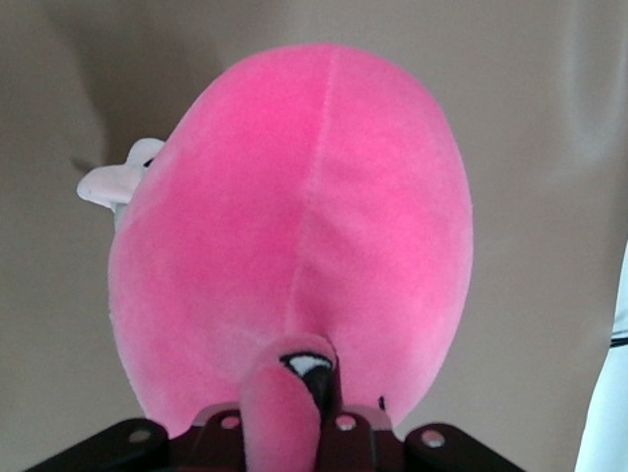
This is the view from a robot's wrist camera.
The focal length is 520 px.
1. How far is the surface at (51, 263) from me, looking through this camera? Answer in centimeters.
The surface at (51, 263) sits about 57.1 cm away.
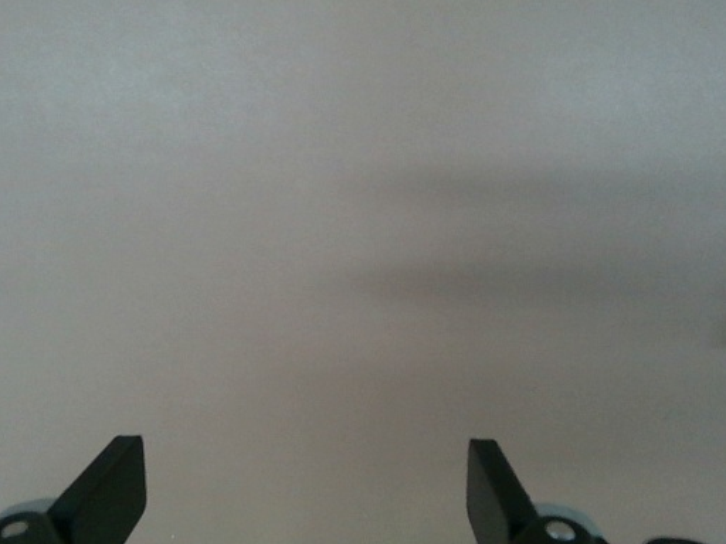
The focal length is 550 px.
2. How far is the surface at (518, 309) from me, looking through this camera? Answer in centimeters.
The surface at (518, 309) sits about 59.7 cm away.
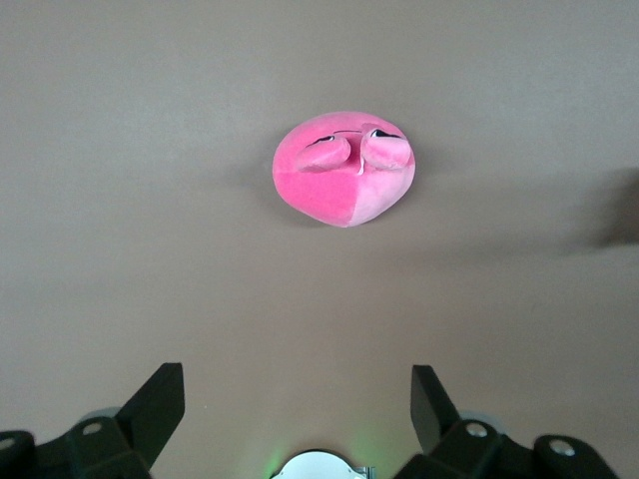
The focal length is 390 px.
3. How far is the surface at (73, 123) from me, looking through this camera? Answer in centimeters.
The surface at (73, 123) sits about 59.4 cm away.
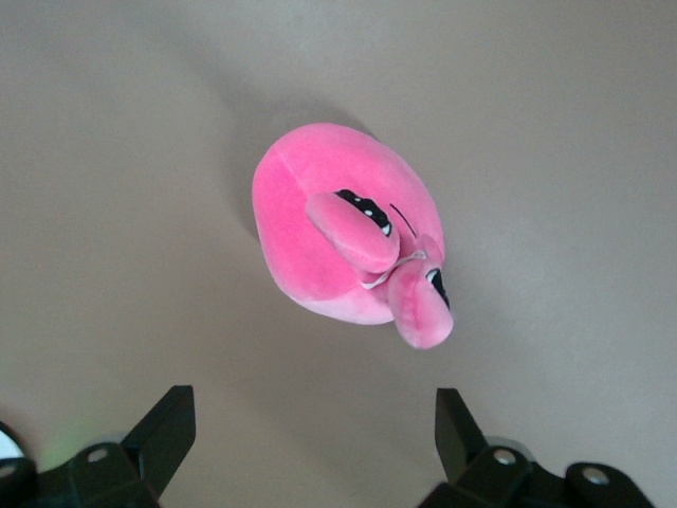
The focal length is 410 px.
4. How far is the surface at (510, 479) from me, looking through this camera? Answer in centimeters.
The surface at (510, 479) sits about 9.7 cm away.
